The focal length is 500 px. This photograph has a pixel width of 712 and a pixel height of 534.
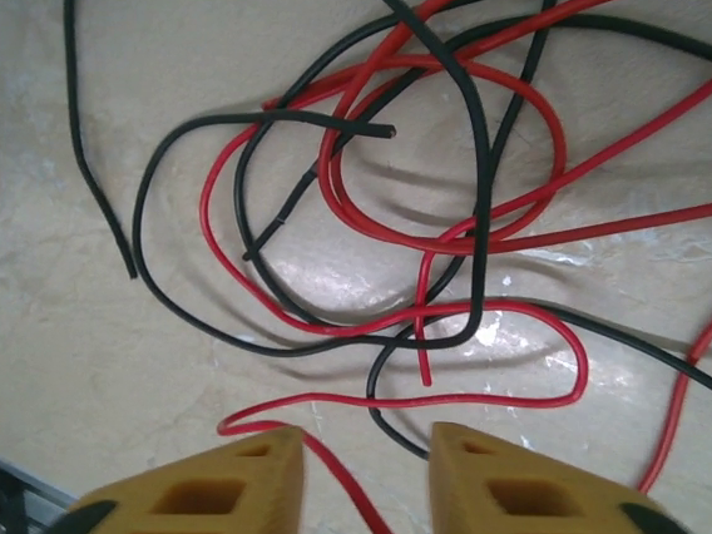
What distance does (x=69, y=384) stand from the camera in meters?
0.25

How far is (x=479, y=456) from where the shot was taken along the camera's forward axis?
77mm

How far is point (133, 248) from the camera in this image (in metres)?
0.20

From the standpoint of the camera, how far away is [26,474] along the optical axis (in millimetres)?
292

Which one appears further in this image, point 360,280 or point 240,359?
point 240,359

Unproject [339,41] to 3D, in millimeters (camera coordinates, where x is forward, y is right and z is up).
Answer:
(145, -5, 66)

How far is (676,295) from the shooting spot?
13.8 cm

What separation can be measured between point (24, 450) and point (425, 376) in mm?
252

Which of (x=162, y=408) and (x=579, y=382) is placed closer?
(x=579, y=382)

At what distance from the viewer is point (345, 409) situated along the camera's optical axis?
0.19 meters

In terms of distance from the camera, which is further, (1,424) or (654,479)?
(1,424)

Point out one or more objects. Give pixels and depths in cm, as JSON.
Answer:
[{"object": "knot", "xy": [405, 223], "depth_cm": 15.9}]

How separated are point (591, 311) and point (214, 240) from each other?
12.9 centimetres

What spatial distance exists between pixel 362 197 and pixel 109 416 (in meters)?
0.18

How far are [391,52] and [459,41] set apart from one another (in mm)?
19

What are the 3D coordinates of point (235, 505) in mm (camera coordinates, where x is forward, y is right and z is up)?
(73, -18, -35)

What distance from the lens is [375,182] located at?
15.8cm

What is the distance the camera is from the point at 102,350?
231 mm
